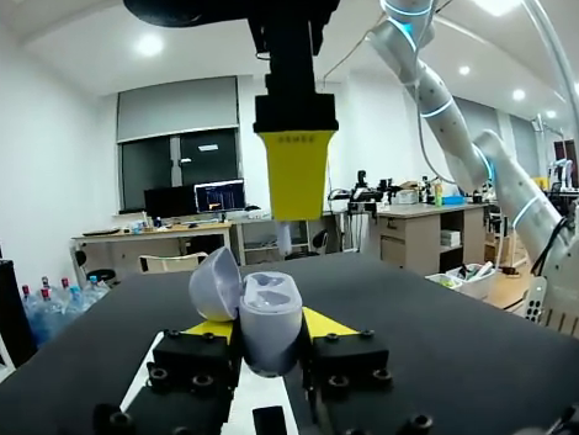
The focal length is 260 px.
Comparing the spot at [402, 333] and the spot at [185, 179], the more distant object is the spot at [185, 179].
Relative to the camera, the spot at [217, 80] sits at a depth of 2.7 m.
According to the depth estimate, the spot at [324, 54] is 2.4 m from the camera.
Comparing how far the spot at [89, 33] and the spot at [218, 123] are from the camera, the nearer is the spot at [89, 33].
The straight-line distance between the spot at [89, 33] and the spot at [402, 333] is 2.7 m.
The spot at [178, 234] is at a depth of 2.1 m.
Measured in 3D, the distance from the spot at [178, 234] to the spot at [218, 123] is 1.4 m.
